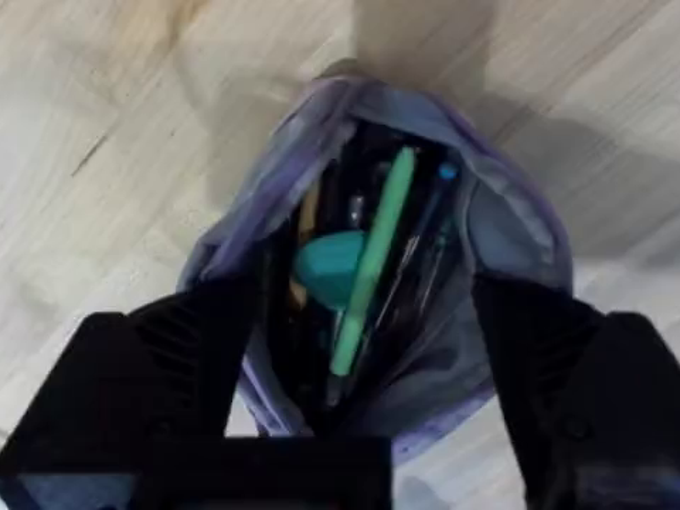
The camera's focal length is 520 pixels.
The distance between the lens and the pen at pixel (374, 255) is 0.231 m.
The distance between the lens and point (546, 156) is 0.242 m.
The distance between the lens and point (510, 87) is 0.229 m.
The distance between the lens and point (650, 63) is 0.219 m.
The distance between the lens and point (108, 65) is 0.243 m.
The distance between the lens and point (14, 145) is 0.265 m.
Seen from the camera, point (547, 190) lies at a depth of 0.250 m.
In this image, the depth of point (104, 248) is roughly 0.288 m.
